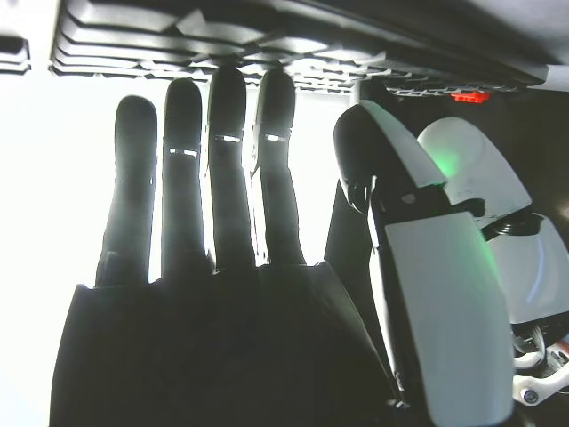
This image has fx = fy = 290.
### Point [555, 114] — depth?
About 45 cm from the camera.

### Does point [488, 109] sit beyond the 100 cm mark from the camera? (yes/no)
no

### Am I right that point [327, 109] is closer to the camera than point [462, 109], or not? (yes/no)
yes

